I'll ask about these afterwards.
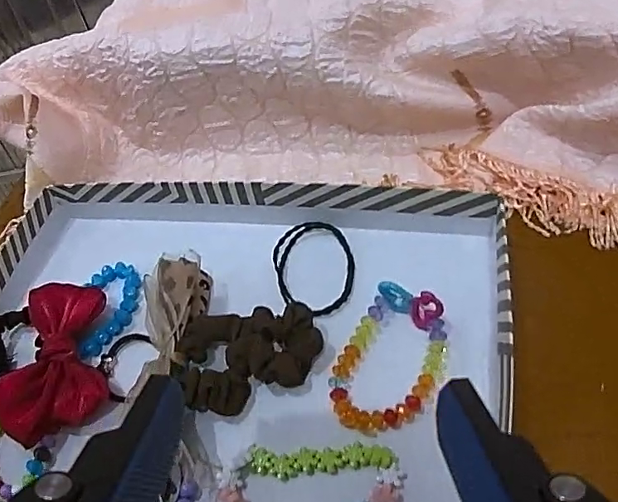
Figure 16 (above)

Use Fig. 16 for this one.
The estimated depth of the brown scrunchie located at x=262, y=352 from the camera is 249 millimetres.
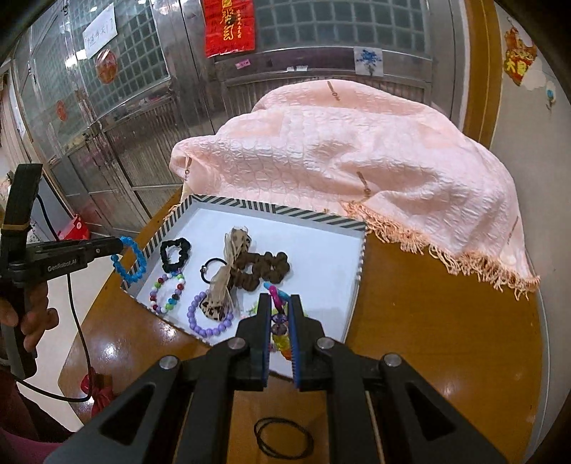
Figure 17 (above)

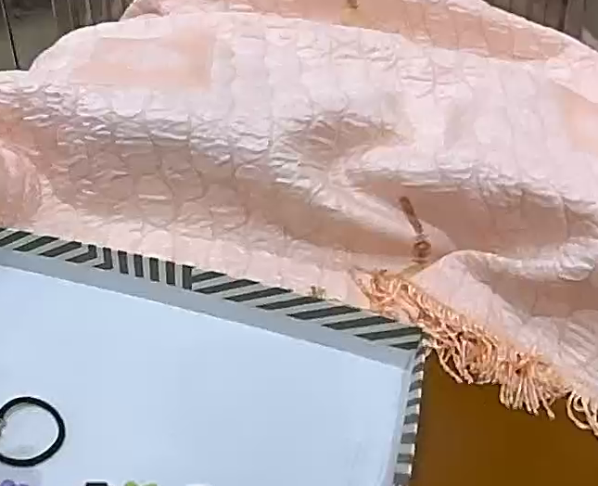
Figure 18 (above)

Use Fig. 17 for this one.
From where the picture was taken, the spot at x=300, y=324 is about 95 millimetres away.
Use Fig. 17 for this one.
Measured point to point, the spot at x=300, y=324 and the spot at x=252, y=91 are 691 millimetres apart.
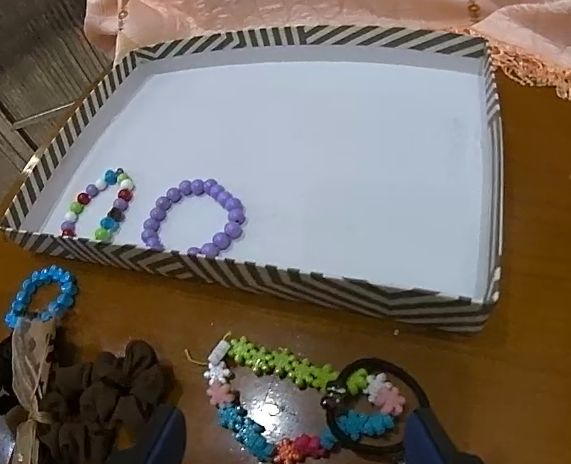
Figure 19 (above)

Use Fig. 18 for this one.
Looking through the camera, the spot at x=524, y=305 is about 377 millimetres away.
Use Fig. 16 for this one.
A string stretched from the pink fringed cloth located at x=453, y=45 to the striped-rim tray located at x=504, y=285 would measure 174 millimetres.
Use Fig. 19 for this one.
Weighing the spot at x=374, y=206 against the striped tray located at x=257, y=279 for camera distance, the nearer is the striped tray located at x=257, y=279.
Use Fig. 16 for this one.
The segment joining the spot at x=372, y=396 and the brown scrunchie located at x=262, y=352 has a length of 59 millimetres.
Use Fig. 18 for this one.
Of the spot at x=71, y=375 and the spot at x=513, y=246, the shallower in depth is the spot at x=71, y=375.
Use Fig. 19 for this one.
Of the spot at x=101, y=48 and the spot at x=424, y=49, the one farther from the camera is the spot at x=101, y=48.
